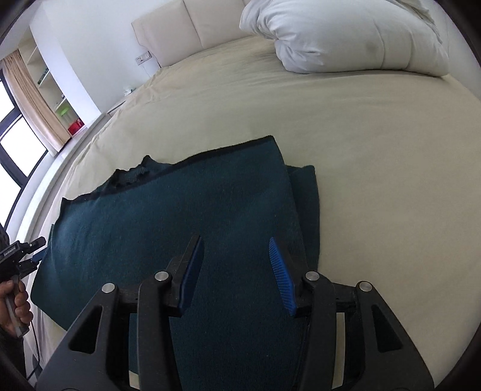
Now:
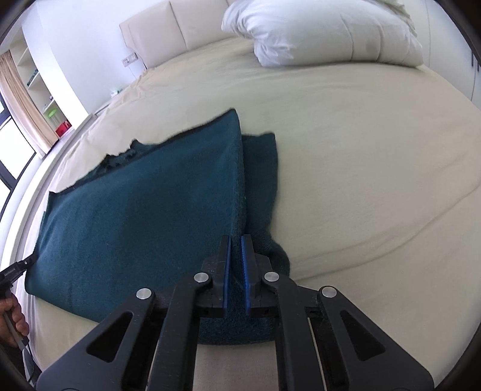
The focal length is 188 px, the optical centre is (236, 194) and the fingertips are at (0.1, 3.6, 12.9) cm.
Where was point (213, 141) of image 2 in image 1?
[247, 170]
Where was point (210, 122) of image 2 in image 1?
[241, 146]
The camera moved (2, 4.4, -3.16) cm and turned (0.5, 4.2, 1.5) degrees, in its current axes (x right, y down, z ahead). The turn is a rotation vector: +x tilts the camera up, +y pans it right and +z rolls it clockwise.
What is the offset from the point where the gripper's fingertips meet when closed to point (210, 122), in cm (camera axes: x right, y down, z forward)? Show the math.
Same point in image 1: (241, 146)
Lens distortion: too large to triangulate
Estimated depth ≈ 25.5 cm
Right of the camera ≈ -3.7 cm
Down from the camera ≈ -10.3 cm
From the fingertips = (right, down, depth) - fingertips = (-3.7, -10.3, 25.5) - (0.1, 3.6, 12.9) = (-3.8, -13.9, 12.6) cm
Between the fingers? no
